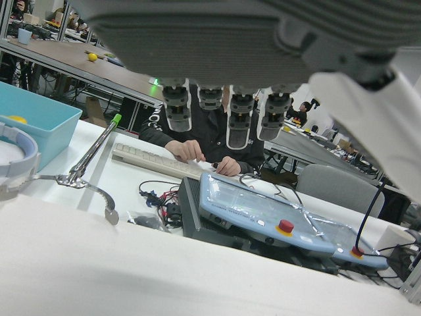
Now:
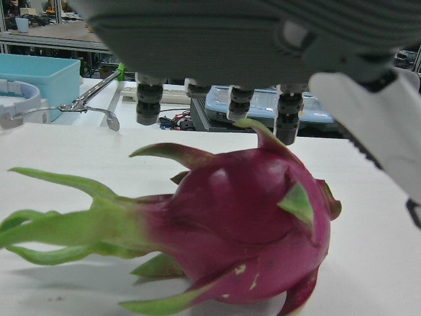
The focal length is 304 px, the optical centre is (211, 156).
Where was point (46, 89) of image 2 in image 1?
[43, 143]
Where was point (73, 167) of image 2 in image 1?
[66, 277]
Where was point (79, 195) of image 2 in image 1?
out of view
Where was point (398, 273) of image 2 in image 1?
out of view
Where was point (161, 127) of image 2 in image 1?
[147, 203]
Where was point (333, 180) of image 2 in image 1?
out of view
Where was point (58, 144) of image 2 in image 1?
[52, 236]
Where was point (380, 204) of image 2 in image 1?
out of view
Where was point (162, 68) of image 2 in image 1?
on the gripper
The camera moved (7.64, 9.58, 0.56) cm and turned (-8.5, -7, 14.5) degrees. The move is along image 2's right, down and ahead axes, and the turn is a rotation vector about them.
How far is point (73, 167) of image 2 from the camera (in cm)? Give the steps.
Same point in image 1: (66, 277)
Lens distortion: small
Corrected for the turn = (66, 277) rotated by (8.5, 7, -14.5) degrees = (141, 248)
Disparity in y = 248 - 167 = 81 px
Pixels from centre = 248 - 156 = 92 px
Depth = (focal length * move down - pixels from centre * move ahead) / disparity = (304 * 9.58 - 92 * 0.56) / 81 = (2912.32 - 51.52) / 81 = 2860.8 / 81 = 35.3 cm
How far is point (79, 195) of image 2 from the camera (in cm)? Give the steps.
Same point in image 1: out of view, so can't triangulate
Estimated depth: about 30.2 cm
